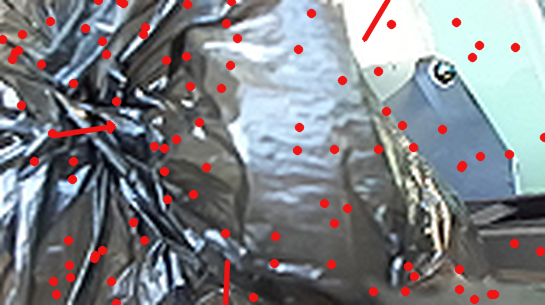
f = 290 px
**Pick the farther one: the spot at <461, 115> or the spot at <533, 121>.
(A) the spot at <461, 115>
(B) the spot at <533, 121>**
B

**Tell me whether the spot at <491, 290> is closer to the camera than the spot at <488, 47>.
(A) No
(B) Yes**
B

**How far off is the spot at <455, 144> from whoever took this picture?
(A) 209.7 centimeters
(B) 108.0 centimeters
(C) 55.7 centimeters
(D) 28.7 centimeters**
C

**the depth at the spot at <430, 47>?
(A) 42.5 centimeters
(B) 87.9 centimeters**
B

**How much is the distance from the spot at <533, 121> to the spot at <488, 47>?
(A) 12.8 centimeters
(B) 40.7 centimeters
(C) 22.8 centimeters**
C

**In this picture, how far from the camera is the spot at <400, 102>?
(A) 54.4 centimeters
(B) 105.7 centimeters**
A

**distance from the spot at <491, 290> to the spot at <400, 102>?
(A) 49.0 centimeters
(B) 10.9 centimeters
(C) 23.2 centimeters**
A

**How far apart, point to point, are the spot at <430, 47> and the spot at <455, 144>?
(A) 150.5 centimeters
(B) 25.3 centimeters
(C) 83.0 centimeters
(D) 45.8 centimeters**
D

